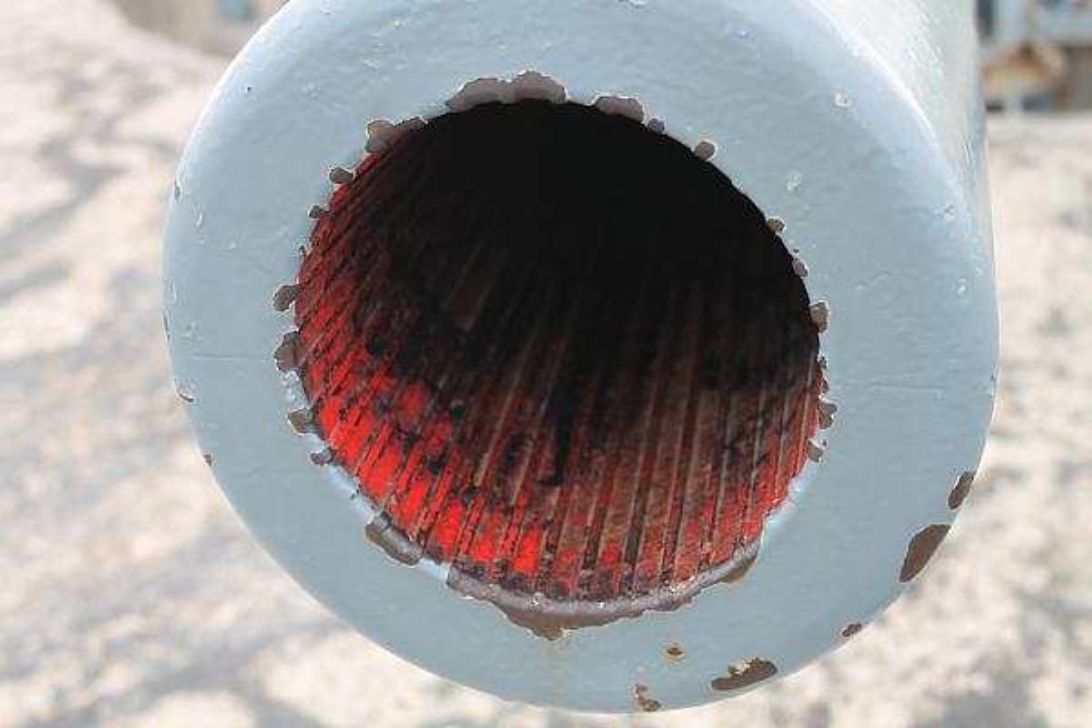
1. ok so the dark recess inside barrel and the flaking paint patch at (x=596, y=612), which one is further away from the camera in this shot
dark recess inside barrel
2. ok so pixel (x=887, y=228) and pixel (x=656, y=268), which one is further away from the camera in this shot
pixel (x=656, y=268)
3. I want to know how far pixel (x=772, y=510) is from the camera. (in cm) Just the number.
42.9
